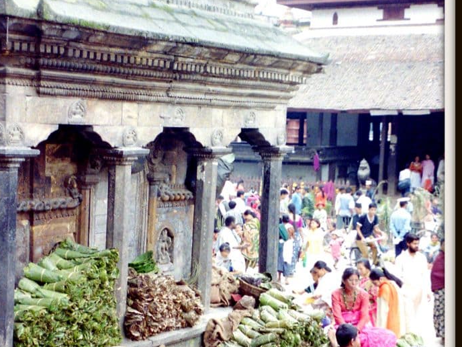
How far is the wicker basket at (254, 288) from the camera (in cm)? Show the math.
Endpoints: (239, 282), (265, 291)
Actual size ~ 36.5 cm
Size in the image = sqrt((265 - 239)**2 + (291 - 282)**2) = 28 px
Focal length ~ 830 px
Distance from the camera = focal length * actual size / size in the image = 830 * 36.5 / 28 = 1082.0 cm
